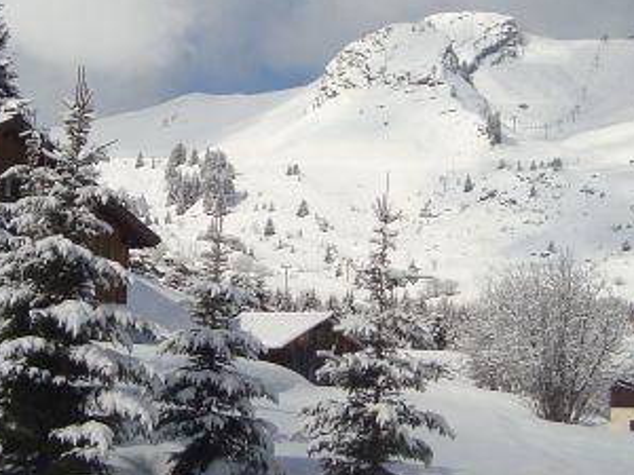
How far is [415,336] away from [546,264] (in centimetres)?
4608

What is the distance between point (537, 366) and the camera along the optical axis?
60292 mm

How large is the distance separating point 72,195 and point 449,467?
1812 centimetres

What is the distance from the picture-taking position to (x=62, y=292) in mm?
20732

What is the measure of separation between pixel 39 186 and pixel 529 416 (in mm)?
40739

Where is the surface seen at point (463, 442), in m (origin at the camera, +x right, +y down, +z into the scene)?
(4.93, 6.86, 44.15)

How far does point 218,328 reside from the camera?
24.5m

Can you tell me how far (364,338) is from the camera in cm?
2442

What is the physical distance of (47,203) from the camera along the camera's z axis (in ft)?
67.5

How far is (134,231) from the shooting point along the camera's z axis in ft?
183

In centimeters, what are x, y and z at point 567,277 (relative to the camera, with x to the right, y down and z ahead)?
(1207, 191, 6307)

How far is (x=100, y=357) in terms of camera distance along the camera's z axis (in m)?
20.1

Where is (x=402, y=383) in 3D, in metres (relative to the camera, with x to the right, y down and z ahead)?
(1.56, 2.66, 24.02)

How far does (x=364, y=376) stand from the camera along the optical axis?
24087 millimetres

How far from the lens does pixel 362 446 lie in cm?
2405
